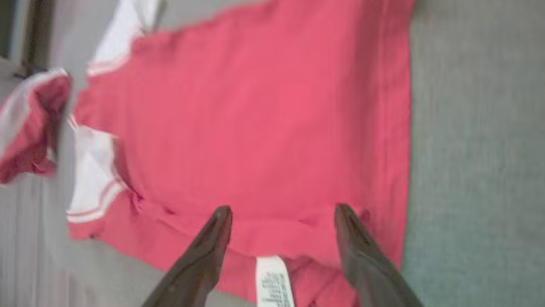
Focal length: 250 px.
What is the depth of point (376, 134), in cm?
15.0
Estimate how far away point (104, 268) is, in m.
0.359
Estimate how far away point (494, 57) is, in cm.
12.4
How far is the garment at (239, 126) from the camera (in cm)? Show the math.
Physical span ~ 22.9 cm
Endpoints: (231, 293), (245, 5)
Span in the image = sqrt((245 - 231)**2 + (293 - 5)**2) = 288 px
Depth = focal length * physical span / span in the image = 250 * 22.9 / 288 = 19.9 cm
